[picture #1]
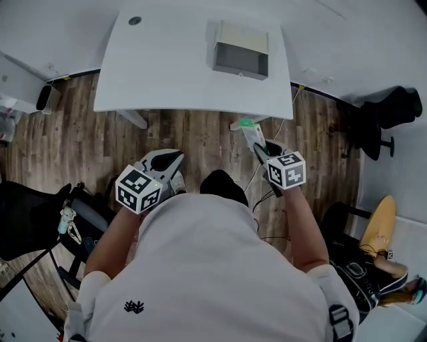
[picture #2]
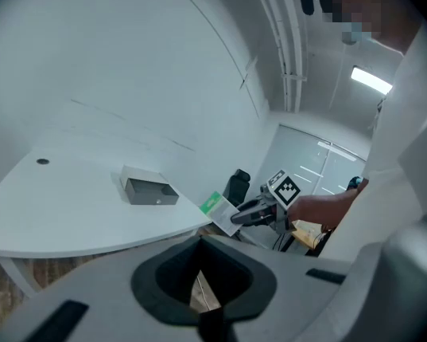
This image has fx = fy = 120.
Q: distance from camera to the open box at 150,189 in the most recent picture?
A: ~23 inches
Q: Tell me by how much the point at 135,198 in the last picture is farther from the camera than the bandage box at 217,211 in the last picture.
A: ~3 inches
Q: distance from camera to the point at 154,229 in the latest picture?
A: ~14 inches
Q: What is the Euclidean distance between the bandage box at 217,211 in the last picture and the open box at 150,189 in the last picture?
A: ~17 inches
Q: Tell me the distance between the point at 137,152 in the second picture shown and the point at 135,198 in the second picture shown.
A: ~18 inches
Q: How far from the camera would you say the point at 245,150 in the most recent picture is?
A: ~86 inches
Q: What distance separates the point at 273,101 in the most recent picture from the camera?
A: ~97 inches
